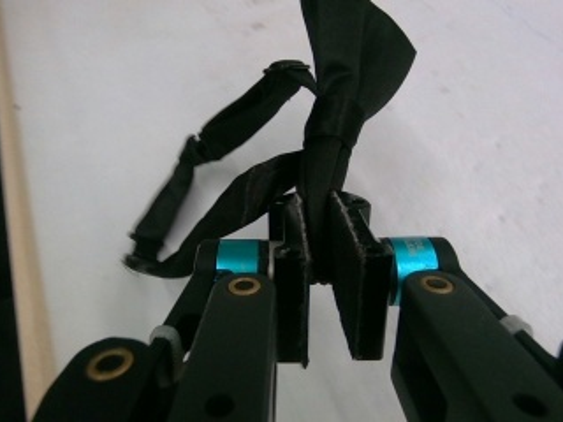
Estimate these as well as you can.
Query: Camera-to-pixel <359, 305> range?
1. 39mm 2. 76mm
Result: 2
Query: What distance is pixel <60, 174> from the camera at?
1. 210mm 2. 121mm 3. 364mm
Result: 1
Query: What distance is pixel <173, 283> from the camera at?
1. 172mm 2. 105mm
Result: 1
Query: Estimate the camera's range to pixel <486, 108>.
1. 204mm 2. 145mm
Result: 1
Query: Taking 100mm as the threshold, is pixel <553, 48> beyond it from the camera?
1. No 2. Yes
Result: 2
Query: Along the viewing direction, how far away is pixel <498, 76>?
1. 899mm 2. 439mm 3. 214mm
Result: 3
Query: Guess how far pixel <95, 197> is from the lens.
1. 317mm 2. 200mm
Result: 2
